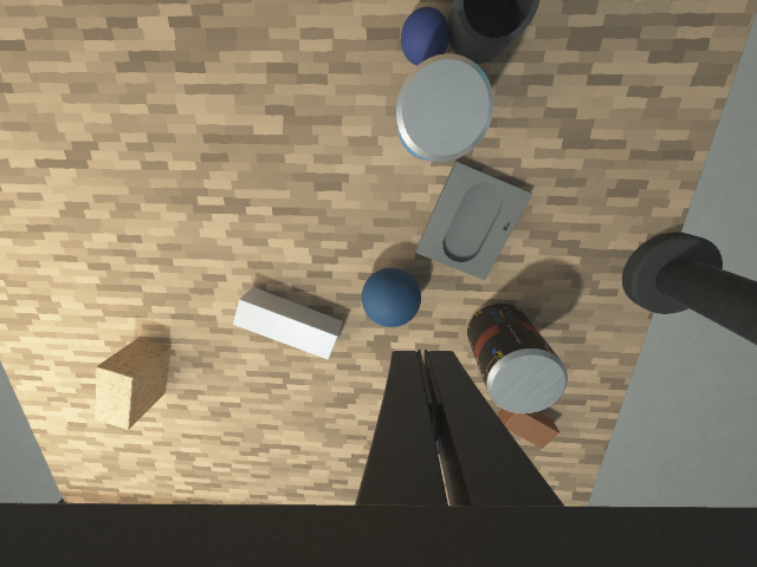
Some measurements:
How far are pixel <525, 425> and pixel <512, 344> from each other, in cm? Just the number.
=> 18.5
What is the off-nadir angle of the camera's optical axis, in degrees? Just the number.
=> 21
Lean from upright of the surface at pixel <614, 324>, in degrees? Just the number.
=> 90
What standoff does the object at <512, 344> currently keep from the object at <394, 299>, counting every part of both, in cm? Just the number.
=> 7.1
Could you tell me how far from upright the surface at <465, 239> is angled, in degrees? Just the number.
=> 90
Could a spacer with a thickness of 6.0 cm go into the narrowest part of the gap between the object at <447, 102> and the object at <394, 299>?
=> Yes.
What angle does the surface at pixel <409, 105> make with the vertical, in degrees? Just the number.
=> 90
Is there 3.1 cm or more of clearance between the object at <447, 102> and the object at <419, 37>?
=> No.
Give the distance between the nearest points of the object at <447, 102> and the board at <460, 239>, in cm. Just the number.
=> 1.1
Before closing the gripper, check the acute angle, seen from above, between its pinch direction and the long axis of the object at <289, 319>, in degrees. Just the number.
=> 22
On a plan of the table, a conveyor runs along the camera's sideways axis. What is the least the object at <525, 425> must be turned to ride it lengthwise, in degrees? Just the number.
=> 31
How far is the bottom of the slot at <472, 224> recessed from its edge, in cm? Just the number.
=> 0.8
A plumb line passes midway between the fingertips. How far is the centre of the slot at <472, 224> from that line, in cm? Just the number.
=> 7.2
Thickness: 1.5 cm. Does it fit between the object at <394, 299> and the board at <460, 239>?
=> Yes.
